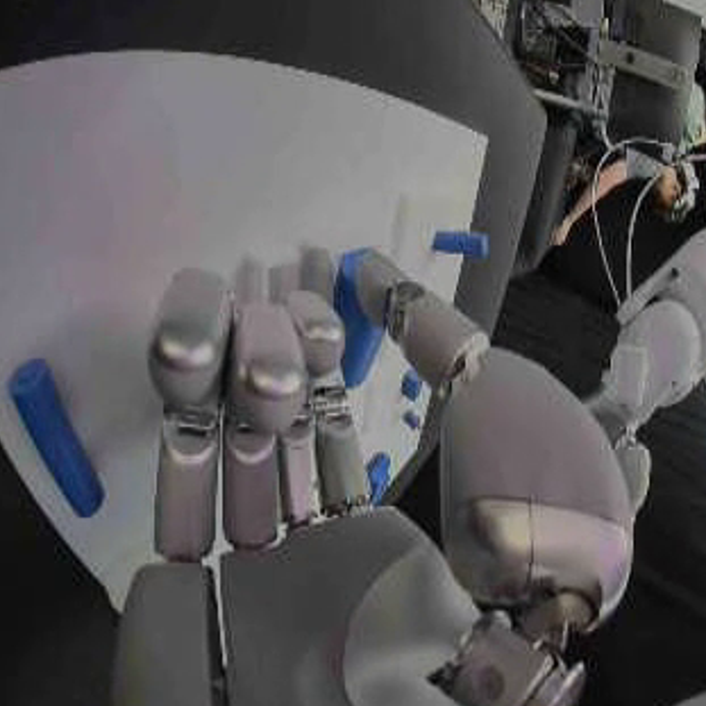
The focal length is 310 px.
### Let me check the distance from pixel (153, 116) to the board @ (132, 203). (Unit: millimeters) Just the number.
25

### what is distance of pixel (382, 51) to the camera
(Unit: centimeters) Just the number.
14.2

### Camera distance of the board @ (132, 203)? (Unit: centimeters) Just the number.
8.8

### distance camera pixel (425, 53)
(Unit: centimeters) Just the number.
16.6

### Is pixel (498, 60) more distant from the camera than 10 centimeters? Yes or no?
Yes.

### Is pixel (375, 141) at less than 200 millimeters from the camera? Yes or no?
Yes.

